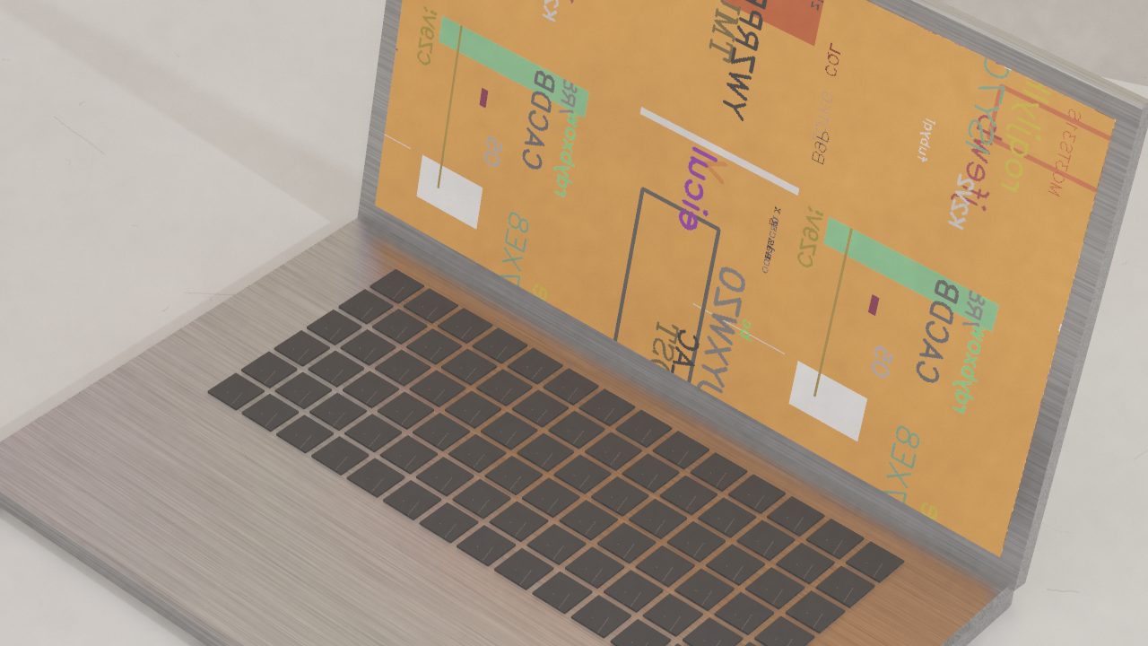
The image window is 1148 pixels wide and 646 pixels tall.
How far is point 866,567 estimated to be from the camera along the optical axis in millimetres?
1282

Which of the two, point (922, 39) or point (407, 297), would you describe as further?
point (407, 297)

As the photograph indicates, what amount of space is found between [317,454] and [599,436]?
0.112 metres

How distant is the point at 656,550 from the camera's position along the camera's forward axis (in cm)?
128.4

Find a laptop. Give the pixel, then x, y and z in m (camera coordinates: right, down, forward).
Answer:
(630, 344), at (0.023, 0.009, 1.366)

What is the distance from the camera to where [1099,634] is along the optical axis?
1.279m

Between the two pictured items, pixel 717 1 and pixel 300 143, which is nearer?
pixel 717 1

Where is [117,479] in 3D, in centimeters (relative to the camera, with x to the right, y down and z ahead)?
(-17.6, 6.0, 130.1)

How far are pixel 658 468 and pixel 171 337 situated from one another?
0.209 metres

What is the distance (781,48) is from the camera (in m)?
1.265

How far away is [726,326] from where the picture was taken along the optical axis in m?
1.329

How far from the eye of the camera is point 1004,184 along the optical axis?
1.220m

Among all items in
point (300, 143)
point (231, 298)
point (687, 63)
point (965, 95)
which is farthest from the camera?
point (300, 143)

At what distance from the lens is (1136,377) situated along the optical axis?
140.2cm

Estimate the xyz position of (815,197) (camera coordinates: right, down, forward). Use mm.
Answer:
(92, -47, 1279)

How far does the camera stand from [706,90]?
4.250ft

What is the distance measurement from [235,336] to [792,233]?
24.0cm
